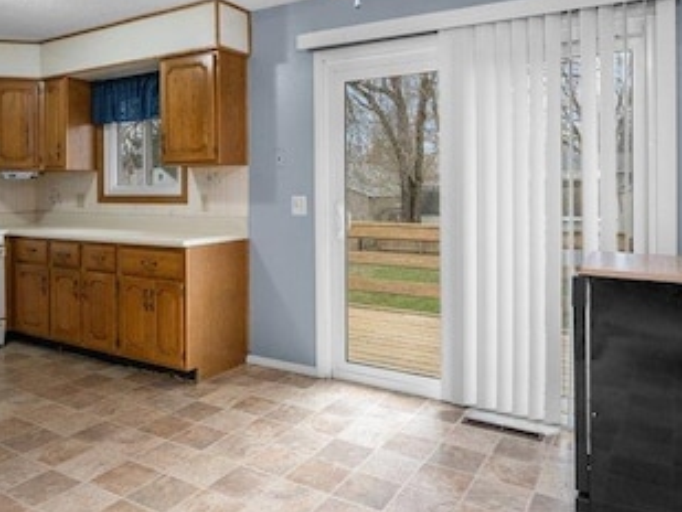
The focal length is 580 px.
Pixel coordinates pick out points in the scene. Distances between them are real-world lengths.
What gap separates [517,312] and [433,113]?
126 centimetres

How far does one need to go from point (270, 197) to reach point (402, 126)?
3.54 ft

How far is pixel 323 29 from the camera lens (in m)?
3.71

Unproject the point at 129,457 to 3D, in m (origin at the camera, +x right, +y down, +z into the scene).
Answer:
(-1.04, 0.95, 2.88)

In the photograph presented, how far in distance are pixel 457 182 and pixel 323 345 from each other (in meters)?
1.45

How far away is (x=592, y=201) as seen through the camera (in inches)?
117

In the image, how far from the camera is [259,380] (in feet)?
13.1

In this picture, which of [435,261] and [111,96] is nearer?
[435,261]

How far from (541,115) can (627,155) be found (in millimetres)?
445

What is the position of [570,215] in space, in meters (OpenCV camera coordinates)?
(1.16, -0.23, 3.07)

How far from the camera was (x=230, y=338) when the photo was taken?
418 centimetres

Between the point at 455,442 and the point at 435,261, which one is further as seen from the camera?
the point at 435,261

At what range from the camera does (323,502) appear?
256cm

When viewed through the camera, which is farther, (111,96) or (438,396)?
(111,96)

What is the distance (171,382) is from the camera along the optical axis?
392 cm

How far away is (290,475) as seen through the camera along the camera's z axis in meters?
2.76

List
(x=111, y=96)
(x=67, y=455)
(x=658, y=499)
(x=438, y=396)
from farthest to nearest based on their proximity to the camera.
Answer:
1. (x=111, y=96)
2. (x=438, y=396)
3. (x=67, y=455)
4. (x=658, y=499)

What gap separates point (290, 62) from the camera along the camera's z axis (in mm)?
3889

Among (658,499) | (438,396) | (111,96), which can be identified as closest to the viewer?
(658,499)

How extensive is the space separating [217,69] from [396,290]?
1.93m

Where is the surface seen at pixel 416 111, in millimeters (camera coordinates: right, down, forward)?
(458, -929, 3610)

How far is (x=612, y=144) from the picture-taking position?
114 inches

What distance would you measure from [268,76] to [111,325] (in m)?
2.12
